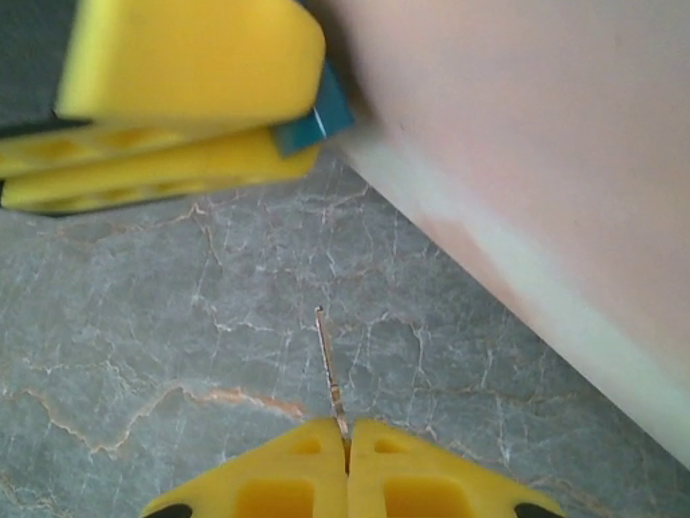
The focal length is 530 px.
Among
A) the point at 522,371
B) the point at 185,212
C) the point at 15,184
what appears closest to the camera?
the point at 15,184

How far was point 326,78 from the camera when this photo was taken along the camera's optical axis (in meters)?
0.090

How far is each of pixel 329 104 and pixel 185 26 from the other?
2.9 centimetres

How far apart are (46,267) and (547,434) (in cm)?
31.2

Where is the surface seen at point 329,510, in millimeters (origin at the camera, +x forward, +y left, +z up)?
(64, 2, -31)

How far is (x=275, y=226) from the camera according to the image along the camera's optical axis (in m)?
0.244

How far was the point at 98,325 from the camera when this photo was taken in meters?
0.284

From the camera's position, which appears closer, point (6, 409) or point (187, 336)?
point (187, 336)

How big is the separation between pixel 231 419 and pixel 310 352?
4.4 centimetres

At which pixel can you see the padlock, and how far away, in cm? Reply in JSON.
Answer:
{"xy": [326, 120], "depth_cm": 9.1}

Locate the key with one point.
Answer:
(330, 368)

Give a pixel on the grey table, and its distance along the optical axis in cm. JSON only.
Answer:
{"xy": [117, 334], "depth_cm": 27.3}

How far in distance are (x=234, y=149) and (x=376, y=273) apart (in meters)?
0.116

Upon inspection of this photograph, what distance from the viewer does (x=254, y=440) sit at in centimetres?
20.6

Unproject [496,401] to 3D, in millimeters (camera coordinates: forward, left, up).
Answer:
(166, -48, -45)

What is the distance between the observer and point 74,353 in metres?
0.285

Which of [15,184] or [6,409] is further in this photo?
[6,409]

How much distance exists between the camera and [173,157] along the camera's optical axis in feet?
0.310

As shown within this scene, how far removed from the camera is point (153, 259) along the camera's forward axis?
281 mm

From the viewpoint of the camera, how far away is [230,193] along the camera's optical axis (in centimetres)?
27.0
